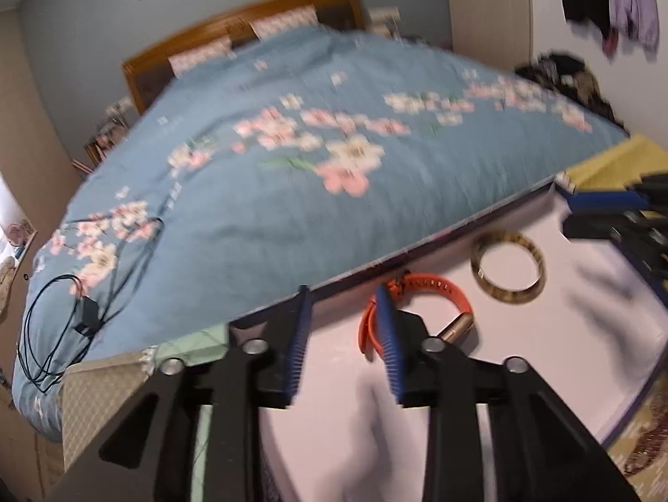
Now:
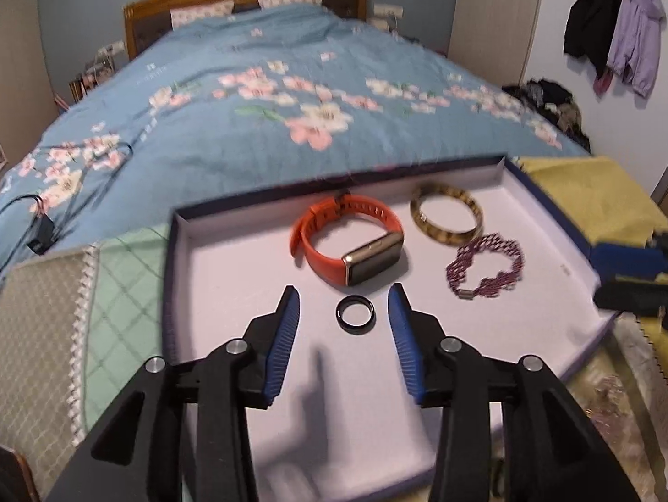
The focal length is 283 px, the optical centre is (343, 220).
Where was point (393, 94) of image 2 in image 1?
[415, 108]
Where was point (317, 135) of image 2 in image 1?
[351, 178]
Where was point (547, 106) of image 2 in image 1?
[564, 80]
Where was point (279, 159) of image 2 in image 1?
[319, 215]
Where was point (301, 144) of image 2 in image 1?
[338, 193]
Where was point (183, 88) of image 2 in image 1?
[200, 143]
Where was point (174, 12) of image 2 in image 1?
[173, 60]
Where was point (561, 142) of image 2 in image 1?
[590, 123]
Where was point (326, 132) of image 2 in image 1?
[360, 173]
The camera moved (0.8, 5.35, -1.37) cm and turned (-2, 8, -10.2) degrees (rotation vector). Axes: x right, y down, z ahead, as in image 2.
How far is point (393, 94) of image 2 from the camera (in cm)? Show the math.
Same point in image 1: (415, 108)
Lens distortion: too large to triangulate
Depth ~ 68.7 cm
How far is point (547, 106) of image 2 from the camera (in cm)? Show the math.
Same point in image 1: (564, 80)
Lens distortion: too large to triangulate
Depth ~ 118.7 cm
